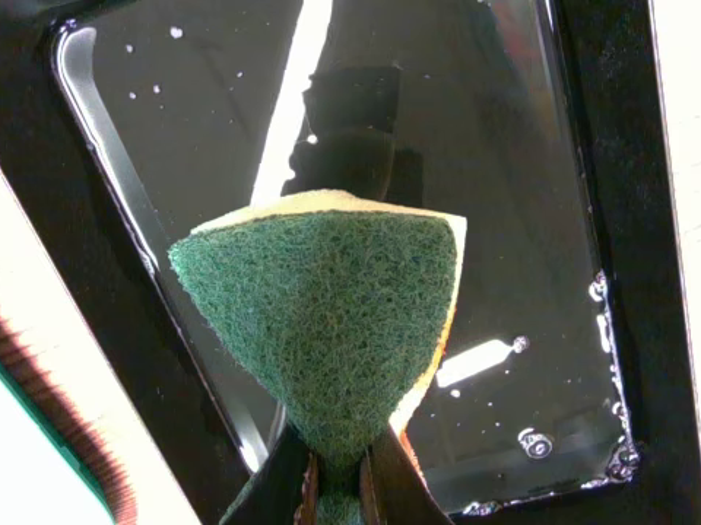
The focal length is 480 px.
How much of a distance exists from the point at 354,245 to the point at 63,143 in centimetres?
14.2

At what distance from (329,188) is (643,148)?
10.3 centimetres

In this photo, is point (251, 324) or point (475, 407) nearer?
point (251, 324)

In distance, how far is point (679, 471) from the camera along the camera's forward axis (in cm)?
18.7

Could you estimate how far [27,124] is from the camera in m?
0.15

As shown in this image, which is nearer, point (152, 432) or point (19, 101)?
point (19, 101)

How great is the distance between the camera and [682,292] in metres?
0.15

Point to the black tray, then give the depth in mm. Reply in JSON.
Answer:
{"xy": [19, 174], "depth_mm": 142}

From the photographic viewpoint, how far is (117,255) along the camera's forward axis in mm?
176

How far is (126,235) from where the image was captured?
18.3 centimetres

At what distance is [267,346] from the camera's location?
74 millimetres

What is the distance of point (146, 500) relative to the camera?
0.774 feet

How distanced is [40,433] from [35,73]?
6.05 inches

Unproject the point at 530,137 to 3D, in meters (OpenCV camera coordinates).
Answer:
(0.065, -0.045, 0.172)

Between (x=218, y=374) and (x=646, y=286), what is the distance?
0.563 feet

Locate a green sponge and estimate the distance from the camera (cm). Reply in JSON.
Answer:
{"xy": [333, 328], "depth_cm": 7.2}

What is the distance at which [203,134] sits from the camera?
0.567ft

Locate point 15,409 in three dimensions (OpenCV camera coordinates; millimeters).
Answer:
(-154, 68, 211)

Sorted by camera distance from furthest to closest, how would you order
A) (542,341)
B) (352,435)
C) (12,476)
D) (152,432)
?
(12,476) > (542,341) > (152,432) > (352,435)
